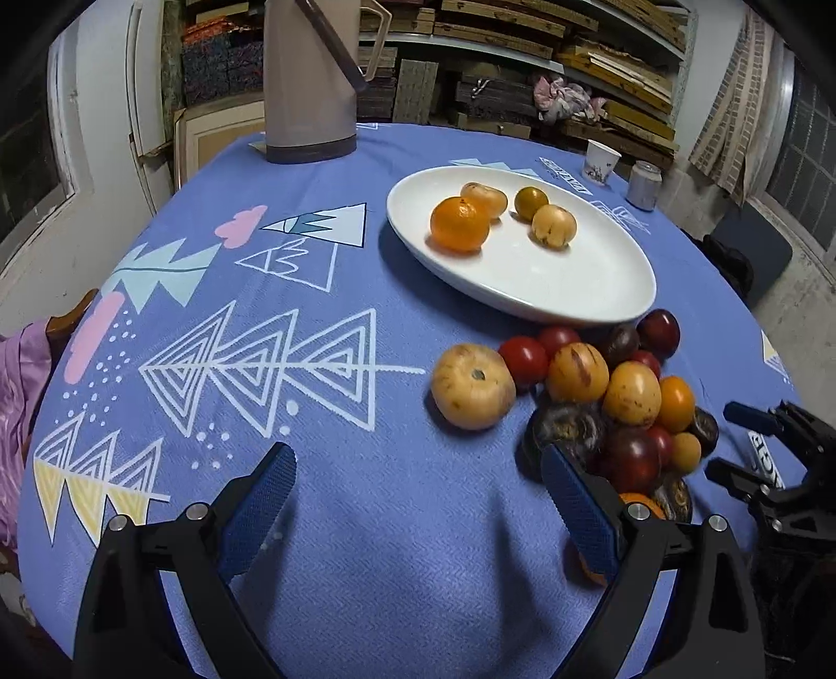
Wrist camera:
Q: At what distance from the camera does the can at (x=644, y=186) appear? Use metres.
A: 0.434 metres
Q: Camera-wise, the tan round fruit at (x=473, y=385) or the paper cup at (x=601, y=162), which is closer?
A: The tan round fruit
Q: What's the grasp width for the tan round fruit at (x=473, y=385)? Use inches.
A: 1.6 inches
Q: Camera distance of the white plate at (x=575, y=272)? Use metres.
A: 0.265 metres
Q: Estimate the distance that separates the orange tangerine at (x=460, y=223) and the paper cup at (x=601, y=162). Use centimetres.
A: 48.9 centimetres
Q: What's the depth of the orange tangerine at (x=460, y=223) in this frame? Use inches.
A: 8.9 inches
